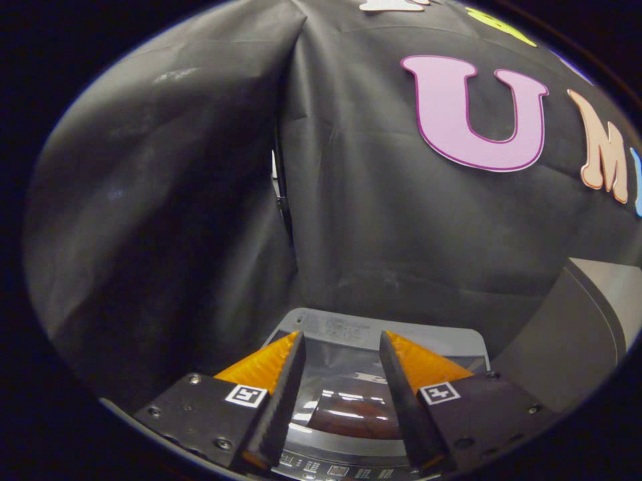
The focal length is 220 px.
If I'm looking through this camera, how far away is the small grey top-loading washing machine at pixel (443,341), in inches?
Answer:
Approximately 10.2 in.
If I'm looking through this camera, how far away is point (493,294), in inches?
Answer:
Approximately 14.7 in.
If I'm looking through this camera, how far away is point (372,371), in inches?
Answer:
Approximately 10.1 in.
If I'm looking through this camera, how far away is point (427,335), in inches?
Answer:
Approximately 11.0 in.
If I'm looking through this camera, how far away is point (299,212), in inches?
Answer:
Approximately 16.6 in.
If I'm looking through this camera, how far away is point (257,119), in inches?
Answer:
Approximately 11.6 in.
